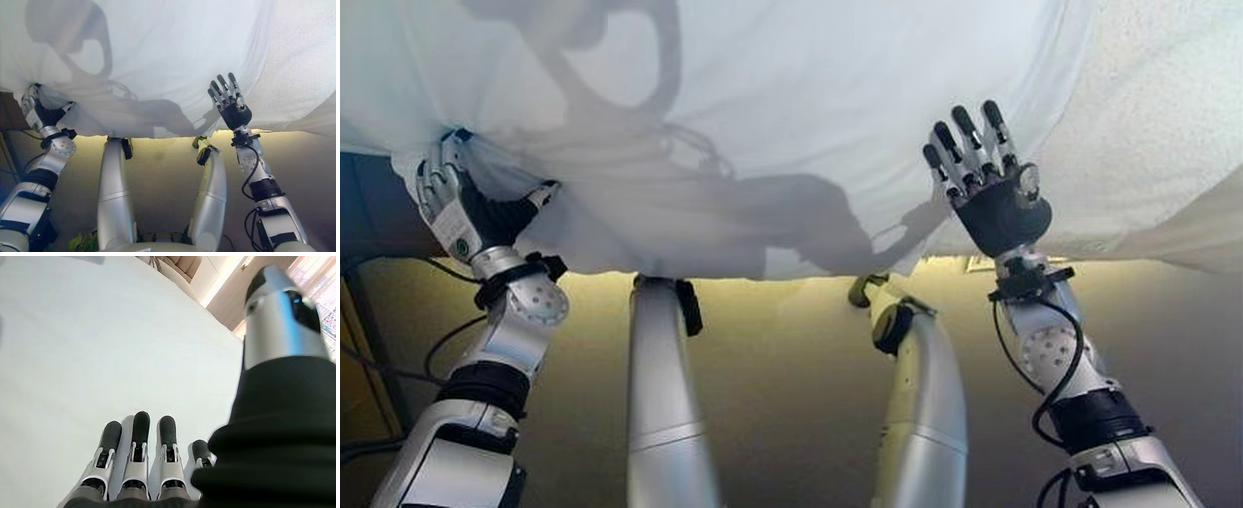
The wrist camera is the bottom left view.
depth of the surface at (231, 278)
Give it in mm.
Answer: It's about 2548 mm away.
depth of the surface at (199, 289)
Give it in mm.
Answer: It's about 2447 mm away.
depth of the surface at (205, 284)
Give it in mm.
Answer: It's about 2443 mm away.
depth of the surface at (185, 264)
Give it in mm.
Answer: It's about 1730 mm away.
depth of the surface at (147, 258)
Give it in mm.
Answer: It's about 1049 mm away.
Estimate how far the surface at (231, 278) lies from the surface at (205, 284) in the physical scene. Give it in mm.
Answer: I'd say 353 mm.
